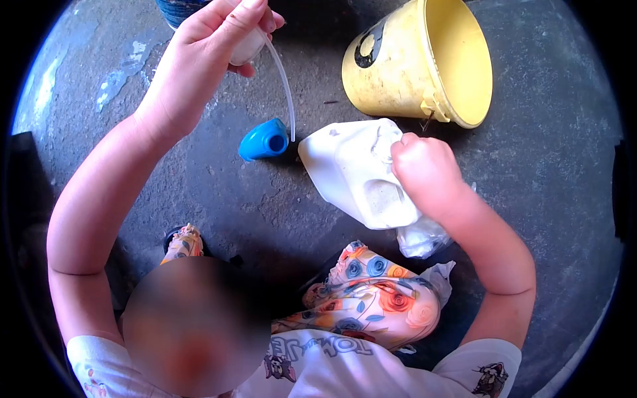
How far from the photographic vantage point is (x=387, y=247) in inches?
26.46

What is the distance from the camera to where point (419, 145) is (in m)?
0.176

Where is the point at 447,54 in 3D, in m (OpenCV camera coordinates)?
(0.337, -0.361, 0.356)

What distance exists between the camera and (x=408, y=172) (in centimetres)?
18.4

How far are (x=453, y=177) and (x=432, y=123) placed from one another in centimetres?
61.4

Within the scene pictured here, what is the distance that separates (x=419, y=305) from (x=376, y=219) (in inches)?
6.32

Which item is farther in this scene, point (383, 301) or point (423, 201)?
point (383, 301)

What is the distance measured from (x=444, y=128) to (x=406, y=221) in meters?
0.525

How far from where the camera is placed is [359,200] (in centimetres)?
32.0

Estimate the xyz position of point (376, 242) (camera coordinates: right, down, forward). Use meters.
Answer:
(0.195, 0.168, 0.647)

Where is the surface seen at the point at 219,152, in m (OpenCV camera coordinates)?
(-0.214, -0.086, 0.399)

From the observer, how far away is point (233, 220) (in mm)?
449

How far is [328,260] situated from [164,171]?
1.656 ft

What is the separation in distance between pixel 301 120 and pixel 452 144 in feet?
1.786

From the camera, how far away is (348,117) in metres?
0.514

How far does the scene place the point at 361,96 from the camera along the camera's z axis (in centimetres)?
43.5

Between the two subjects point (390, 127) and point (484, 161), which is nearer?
point (390, 127)

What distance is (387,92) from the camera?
35.3cm

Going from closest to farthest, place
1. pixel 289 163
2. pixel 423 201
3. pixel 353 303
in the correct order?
pixel 423 201
pixel 353 303
pixel 289 163

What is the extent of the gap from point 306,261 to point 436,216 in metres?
0.445

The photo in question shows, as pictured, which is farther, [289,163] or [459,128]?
[459,128]

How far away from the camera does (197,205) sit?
40.4 cm

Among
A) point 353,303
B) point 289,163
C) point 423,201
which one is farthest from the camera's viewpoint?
point 289,163
